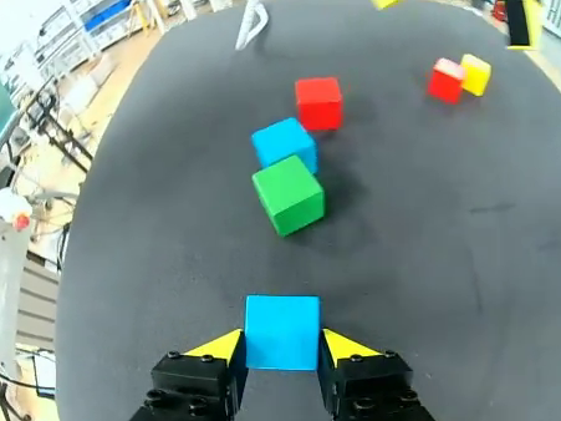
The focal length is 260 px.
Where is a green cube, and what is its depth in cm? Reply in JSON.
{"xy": [290, 191], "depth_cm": 13.7}
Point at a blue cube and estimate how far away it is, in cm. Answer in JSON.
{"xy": [281, 324], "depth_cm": 9.9}
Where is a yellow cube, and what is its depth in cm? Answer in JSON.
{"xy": [478, 71], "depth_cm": 17.1}
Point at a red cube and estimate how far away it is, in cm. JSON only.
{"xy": [317, 94], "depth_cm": 16.6}
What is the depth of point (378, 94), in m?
0.200
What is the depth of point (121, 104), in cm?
26.1
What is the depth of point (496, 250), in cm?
13.6
